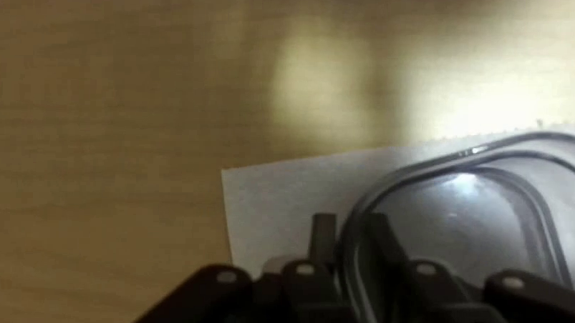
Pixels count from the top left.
Operator: What's the distance from my viewpoint to the wooden table at (79,155)?
Robot: 0.206 m
Operator: Quick one: depth of the surface at (7,129)?
Robot: 0.209 m
Operator: The surface at (7,129) and the wooden table at (79,155): distance?
Robot: 0.033 m
Operator: Using depth, how far is the surface at (166,173) from the surface at (322,31)?
Robot: 0.080 m
